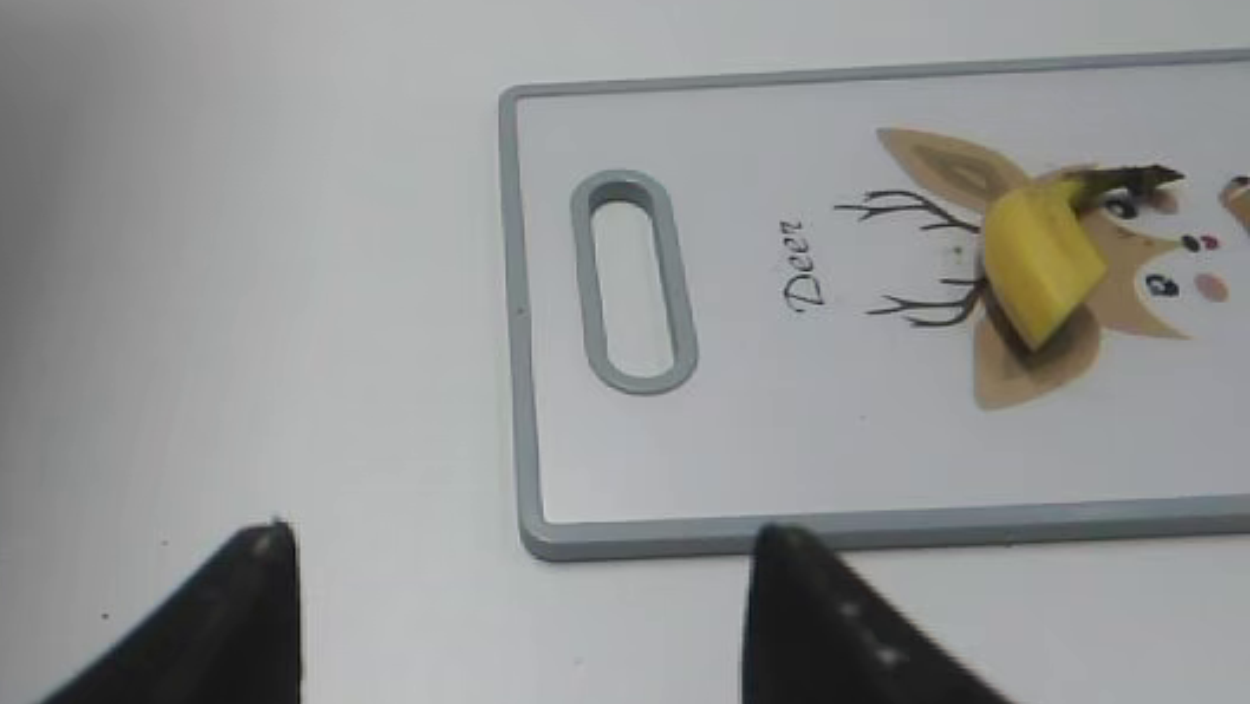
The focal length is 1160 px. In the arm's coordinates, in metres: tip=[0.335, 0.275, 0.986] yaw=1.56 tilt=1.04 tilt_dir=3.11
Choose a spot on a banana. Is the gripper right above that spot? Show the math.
Banana: at (1043, 263)
Going straight down, the gripper lands: below the picture
Offset right in the picture ~ 0.190 m
Offset up in the picture ~ 0.216 m
Picture right, in the arm's axes = (cos(yaw), sin(yaw)) = (cos(1.56), sin(1.56)) = (0.011, 1.000)
Picture up, in the arm's axes = (-sin(yaw), cos(yaw)) = (-1.000, 0.011)
Move = offset right * picture right + offset up * picture up = 0.190 * (0.011, 1.000) + 0.216 * (-1.000, 0.011) = (-0.214, 0.192) m
Target = tip + move = (0.335, 0.275) + (-0.214, 0.192) = (0.121, 0.467) m
Length of the move = sqrt((-0.214)**2 + 0.192**2) = 0.288 m
Lined up (within 0.02 m)? 0.288 >= 0.02, so no
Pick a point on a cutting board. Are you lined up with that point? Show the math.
Cutting board: at (837, 386)
Going straight down, the gripper lands: below the picture
Offset right in the picture ~ 0.123 m
Offset up in the picture ~ 0.186 m
Picture right, in the arm's axes = (cos(yaw), sin(yaw)) = (cos(1.56), sin(1.56)) = (0.011, 1.000)
Picture up, in the arm's axes = (-sin(yaw), cos(yaw)) = (-1.000, 0.011)
Move = offset right * picture right + offset up * picture up = 0.123 * (0.011, 1.000) + 0.186 * (-1.000, 0.011) = (-0.185, 0.125) m
Target = tip + move = (0.335, 0.275) + (-0.185, 0.125) = (0.150, 0.400) m
Length of the move = sqrt((-0.185)**2 + 0.125**2) = 0.223 m
Lined up (within 0.02 m)? 0.223 >= 0.02, so no
